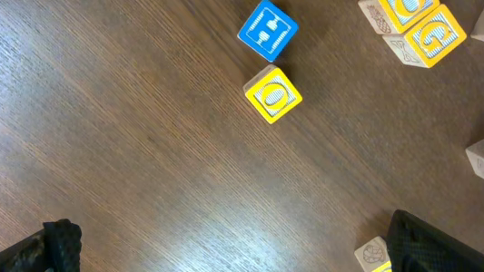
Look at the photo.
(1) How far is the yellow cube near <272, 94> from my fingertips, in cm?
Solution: about 13.3 cm
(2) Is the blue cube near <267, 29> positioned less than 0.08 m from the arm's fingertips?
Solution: no
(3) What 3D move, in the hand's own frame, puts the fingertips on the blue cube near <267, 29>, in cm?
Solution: 2.8 cm right, 4.7 cm up and 13.5 cm forward
